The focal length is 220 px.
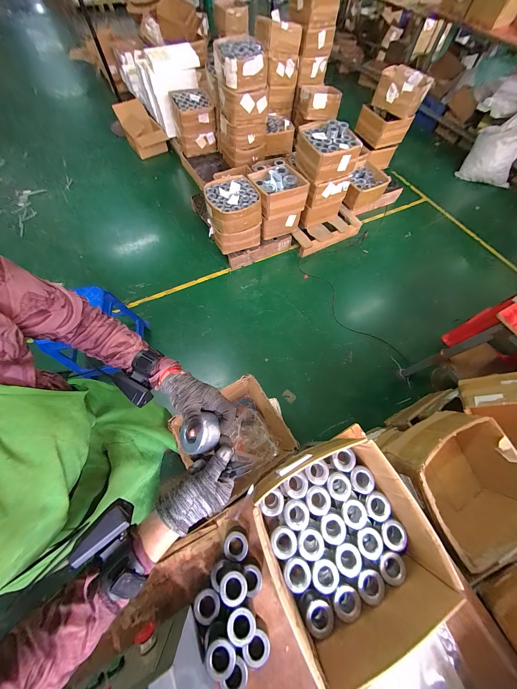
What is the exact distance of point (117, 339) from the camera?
1.229ft

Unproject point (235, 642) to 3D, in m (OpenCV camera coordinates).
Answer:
(-0.046, 0.612, 0.457)

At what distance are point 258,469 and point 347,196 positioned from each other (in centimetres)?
209.9

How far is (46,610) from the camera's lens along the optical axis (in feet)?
0.78

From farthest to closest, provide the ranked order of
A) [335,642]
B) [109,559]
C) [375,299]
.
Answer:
[375,299] > [335,642] > [109,559]

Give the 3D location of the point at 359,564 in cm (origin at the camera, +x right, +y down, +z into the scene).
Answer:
(22.9, 50.0, 50.8)

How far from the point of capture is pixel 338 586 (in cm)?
50.0

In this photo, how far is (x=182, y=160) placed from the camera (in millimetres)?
2163

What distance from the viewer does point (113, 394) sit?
19.40 inches

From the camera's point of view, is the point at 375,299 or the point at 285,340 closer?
the point at 285,340

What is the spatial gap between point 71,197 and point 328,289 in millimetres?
2347

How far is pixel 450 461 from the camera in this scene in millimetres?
811

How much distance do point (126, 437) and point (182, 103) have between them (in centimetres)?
264.1

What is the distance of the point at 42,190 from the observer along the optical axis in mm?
1909

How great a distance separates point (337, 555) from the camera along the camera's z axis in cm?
52.4

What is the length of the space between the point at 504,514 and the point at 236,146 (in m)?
2.72

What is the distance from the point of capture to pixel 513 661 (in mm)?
498

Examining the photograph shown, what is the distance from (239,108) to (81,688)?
266.6 centimetres

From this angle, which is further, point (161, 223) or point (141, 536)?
point (161, 223)

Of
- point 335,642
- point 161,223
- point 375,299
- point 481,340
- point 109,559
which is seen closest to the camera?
point 109,559

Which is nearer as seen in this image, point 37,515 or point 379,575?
point 37,515

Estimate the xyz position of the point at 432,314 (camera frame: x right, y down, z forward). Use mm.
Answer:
(1301, -225, 1671)

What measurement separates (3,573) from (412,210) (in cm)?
293.6
